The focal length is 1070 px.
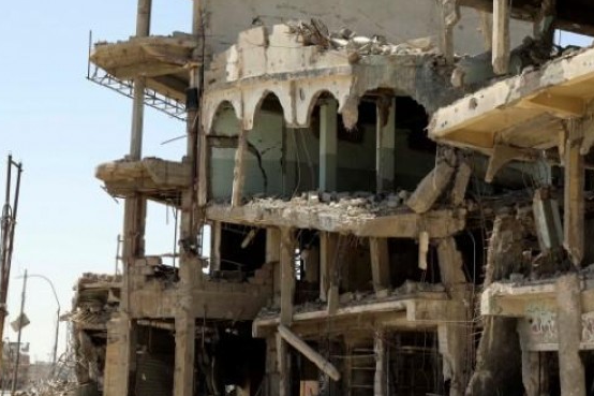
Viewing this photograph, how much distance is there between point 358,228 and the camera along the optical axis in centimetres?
2205

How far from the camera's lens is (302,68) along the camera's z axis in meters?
24.9

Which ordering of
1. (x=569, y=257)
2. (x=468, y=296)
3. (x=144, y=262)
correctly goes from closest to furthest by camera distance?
(x=569, y=257) < (x=468, y=296) < (x=144, y=262)

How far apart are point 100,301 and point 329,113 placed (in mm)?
16630

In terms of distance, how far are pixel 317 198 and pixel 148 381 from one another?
12.5 meters

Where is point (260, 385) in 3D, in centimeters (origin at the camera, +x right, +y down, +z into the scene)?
(-108, 547, 3145)

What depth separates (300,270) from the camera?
28.6 meters

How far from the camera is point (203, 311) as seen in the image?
28.2m

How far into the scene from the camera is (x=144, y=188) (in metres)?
30.1

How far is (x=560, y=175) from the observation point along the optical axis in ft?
70.6

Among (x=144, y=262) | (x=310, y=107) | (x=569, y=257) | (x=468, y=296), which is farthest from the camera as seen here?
(x=144, y=262)

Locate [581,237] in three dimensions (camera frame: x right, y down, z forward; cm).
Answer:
(437, 61, 1653)

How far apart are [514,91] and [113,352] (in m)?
23.0

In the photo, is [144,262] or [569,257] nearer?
[569,257]

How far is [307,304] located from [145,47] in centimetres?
929

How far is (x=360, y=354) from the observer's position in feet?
79.8

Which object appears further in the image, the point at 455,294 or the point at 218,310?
the point at 218,310

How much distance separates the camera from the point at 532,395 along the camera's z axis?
17.3 metres

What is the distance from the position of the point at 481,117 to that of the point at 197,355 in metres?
16.5

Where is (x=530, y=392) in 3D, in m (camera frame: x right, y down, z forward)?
(3.73, 3.10, 17.32)

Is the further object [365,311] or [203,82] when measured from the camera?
[203,82]

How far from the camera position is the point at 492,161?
18.0 metres

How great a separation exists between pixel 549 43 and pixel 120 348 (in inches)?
596
